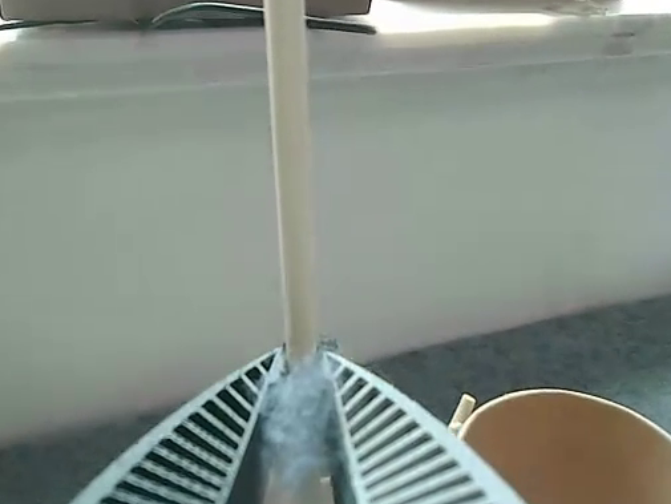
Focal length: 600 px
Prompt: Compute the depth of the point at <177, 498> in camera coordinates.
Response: Approximately 0.090 m

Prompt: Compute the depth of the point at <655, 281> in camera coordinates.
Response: Approximately 0.599 m

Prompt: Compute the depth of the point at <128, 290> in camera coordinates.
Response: Approximately 0.387 m

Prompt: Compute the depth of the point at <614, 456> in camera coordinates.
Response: Approximately 0.205 m

